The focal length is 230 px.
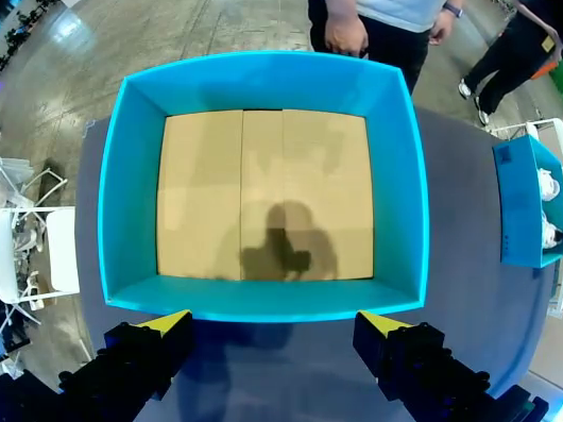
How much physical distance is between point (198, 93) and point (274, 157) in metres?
0.160

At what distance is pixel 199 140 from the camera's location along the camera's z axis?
34.4 cm

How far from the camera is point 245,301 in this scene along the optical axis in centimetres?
23.2

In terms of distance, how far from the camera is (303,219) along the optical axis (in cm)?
33.9

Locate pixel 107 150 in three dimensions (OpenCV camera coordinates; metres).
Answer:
(-0.209, -0.079, 0.206)

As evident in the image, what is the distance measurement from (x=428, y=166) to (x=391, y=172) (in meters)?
0.159

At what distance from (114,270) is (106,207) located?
77mm

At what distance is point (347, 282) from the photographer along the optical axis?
0.315 m

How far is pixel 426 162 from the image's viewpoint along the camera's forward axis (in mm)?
363

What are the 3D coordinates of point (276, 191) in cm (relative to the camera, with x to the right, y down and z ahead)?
(-0.7, -2.9, 34.1)

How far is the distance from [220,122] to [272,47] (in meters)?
1.290

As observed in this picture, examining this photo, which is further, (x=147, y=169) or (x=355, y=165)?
(x=355, y=165)

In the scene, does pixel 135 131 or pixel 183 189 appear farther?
pixel 183 189

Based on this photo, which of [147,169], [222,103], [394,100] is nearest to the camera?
[394,100]

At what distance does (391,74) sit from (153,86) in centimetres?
32.8

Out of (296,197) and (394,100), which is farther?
(296,197)

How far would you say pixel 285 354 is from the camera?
1.066 feet

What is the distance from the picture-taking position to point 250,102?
13.00 inches

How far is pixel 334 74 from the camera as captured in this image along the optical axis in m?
0.257

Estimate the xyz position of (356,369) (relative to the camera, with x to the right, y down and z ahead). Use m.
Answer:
(0.143, 0.291, 0.326)

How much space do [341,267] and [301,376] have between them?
0.708ft

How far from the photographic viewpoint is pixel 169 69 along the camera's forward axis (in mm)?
225

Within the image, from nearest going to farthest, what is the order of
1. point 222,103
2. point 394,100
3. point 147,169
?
point 394,100 < point 147,169 < point 222,103
